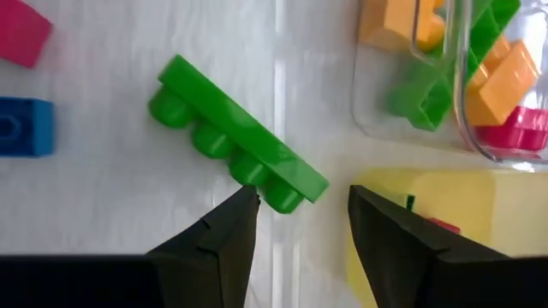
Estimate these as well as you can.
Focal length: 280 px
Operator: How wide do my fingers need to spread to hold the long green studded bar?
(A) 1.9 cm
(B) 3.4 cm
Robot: (B)
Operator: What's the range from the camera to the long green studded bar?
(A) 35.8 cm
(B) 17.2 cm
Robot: (B)
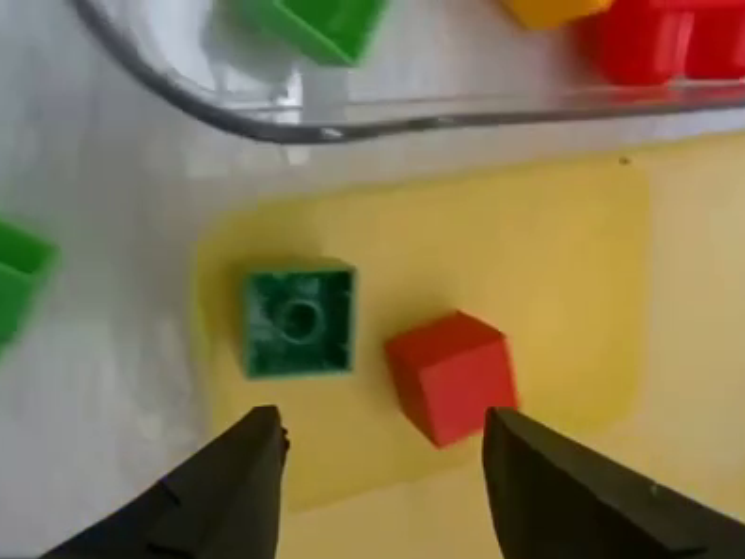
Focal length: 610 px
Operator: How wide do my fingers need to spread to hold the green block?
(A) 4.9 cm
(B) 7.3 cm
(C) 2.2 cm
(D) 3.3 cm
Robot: (D)
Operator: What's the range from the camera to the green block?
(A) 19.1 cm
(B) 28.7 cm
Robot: (A)
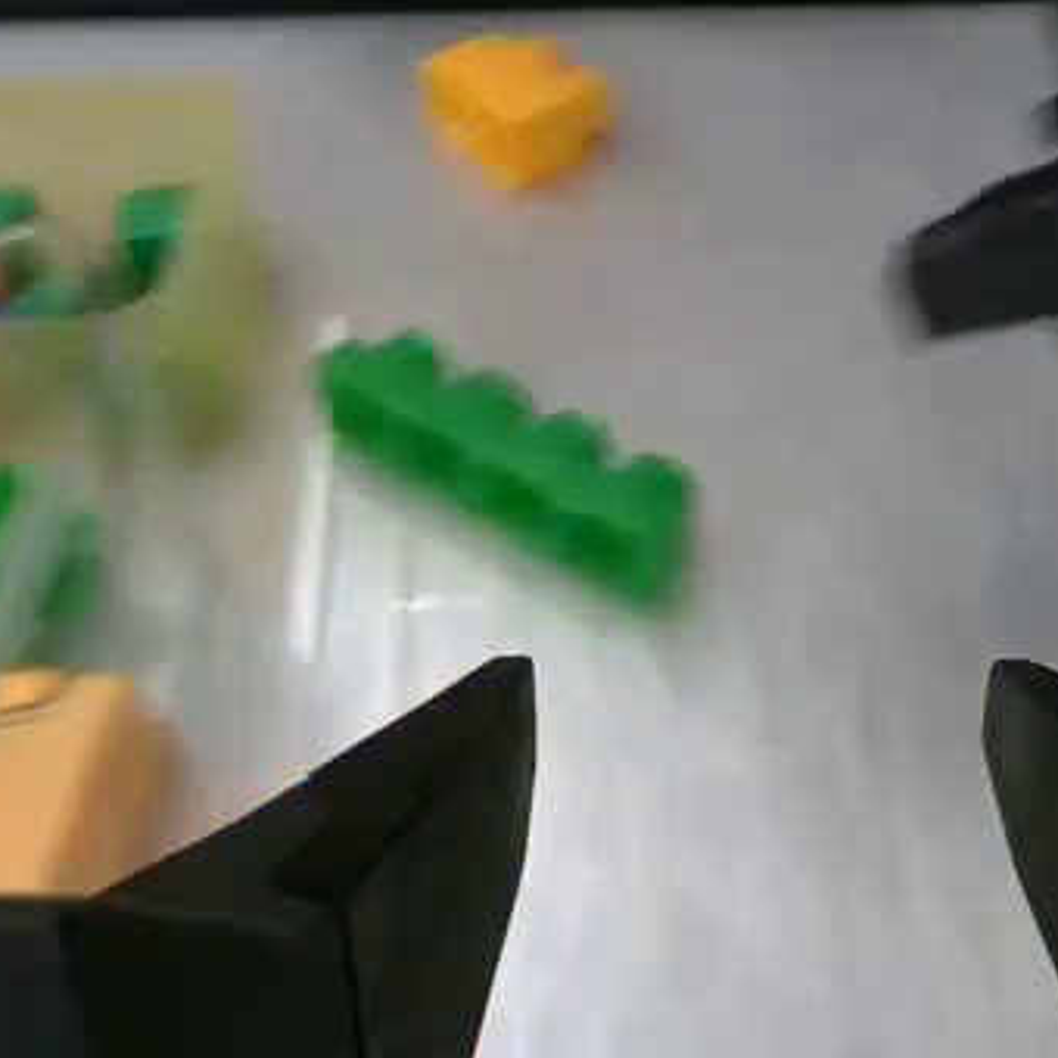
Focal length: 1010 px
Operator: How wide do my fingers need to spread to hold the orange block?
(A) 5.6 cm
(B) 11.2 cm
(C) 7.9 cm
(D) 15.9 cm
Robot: (C)
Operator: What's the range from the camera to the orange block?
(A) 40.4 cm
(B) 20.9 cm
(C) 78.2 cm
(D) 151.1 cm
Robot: (A)
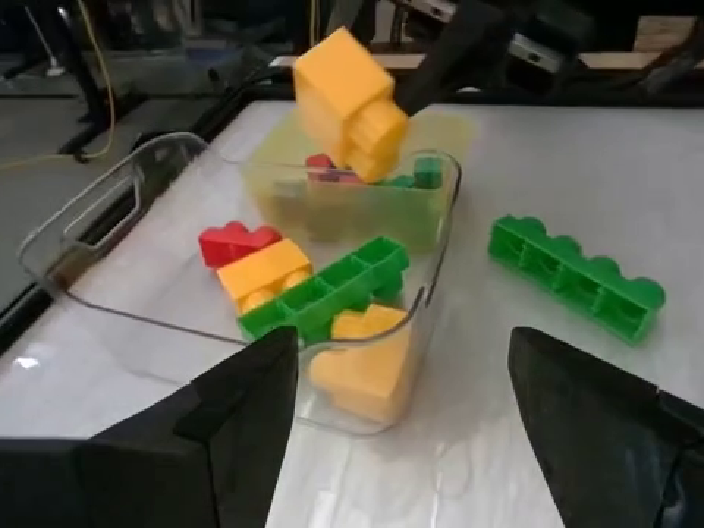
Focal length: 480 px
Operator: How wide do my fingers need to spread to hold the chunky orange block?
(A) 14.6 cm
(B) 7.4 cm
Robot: (B)
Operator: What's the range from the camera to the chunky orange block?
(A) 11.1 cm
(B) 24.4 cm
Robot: (B)
